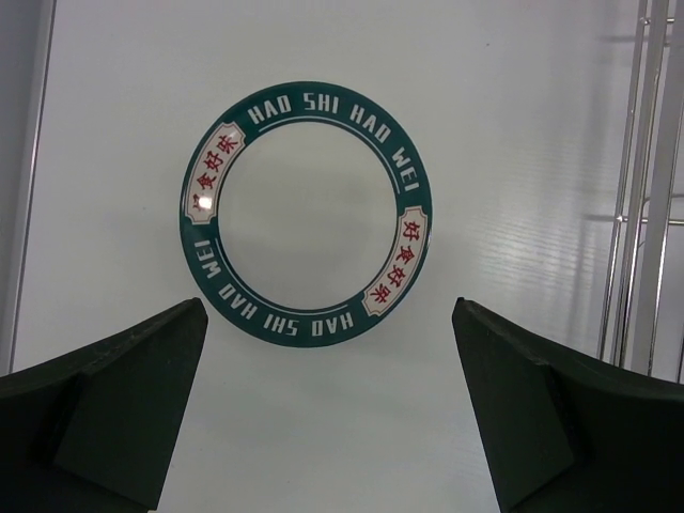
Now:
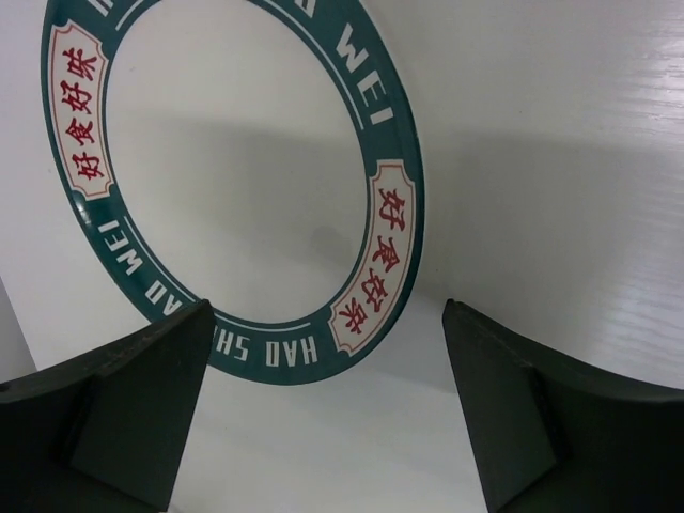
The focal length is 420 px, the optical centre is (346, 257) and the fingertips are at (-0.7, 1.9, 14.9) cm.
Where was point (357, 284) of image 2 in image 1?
[384, 275]
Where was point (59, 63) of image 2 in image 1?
[213, 141]
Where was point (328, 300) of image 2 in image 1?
[362, 288]
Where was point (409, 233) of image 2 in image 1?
[421, 241]
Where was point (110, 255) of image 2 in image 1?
[198, 263]
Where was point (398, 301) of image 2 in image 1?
[412, 278]
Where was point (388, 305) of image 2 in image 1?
[405, 281]
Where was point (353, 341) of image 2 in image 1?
[380, 307]
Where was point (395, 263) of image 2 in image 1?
[411, 258]
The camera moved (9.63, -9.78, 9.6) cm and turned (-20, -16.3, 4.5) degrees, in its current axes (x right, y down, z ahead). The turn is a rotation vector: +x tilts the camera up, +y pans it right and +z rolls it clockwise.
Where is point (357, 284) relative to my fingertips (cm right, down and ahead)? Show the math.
In image 1: (384, 275)
Lens distortion: small
Without the rotation = (384, 275) rotated by (20, 16.3, -4.5) degrees = (513, 110)
Disparity in y = 110 - 284 = -174 px
Pixels from centre = 110 - 257 = -147 px
Depth = (focal length * move down - pixels from centre * move ahead) / disparity = (420 * (-9.78) - (-147) * 9.6) / (-174) = (-4107.6 - (-1411.2)) / (-174) = -2696.4 / (-174) = 15.5 cm
Right of the camera = (x - centre x) * depth / focal length = (357 - 346) * 15.5 / 420 = 0.4 cm
Down from the camera = (y - centre y) * depth / focal length = (284 - 257) * 15.5 / 420 = 1.0 cm
From the fingertips = (right, down, depth) - fingertips = (0.4, 1.0, 15.5) - (-0.7, 1.9, 14.9) = (1.1, -0.9, 0.6) cm
Between the fingers? maybe
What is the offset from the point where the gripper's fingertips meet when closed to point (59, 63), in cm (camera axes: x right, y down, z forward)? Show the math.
In image 1: (213, 141)
Lens distortion: small
Without the rotation = (213, 141) rotated by (20, 16.3, -4.5) degrees = (310, -22)
Disparity in x = 310 - 59 = 251 px
Pixels from centre = 310 - 346 = -36 px
Depth = (focal length * move right - pixels from centre * move ahead) / disparity = (420 * 9.63 - (-36) * 9.6) / 251 = (4044.6 - (-345.6)) / 251 = 4390.2 / 251 = 17.5 cm
Right of the camera: about -12.1 cm
Down from the camera: about -8.2 cm
From the fingertips = (right, down, depth) - fingertips = (-12.1, -8.2, 17.5) - (-0.7, 1.9, 14.9) = (-11.4, -10.1, 2.6) cm
Between the fingers? no
